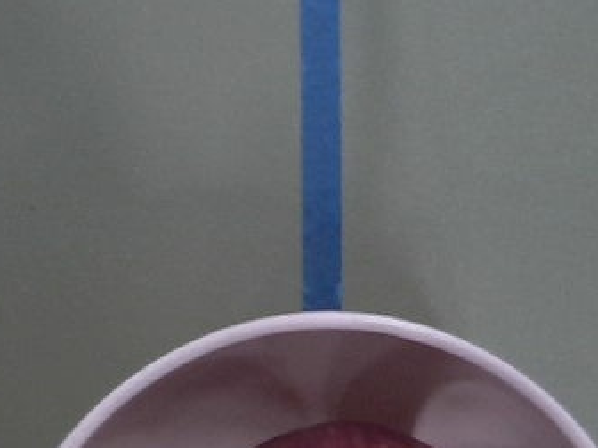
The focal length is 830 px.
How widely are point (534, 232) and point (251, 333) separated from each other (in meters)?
0.087

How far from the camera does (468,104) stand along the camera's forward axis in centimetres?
20.4

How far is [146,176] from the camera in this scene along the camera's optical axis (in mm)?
202

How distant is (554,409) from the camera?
0.159 meters

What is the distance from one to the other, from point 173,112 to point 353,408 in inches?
3.22

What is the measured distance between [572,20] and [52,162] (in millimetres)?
133

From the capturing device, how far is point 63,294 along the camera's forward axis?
203 mm

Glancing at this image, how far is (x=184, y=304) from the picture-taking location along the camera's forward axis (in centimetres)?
20.4

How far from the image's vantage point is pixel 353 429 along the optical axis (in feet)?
0.563

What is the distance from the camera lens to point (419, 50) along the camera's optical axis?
0.665 ft

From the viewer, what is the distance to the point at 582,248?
0.680 feet

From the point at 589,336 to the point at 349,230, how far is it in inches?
2.59

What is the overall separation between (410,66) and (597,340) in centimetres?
8.3

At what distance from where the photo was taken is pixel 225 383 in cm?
17.8

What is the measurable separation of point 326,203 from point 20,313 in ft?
0.261

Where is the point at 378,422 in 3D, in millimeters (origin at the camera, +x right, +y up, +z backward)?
(17, -44, -185)

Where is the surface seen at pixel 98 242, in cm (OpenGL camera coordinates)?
(-4.9, -0.5, -20.2)

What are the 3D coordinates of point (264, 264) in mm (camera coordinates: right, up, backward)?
(-9, -10, -204)
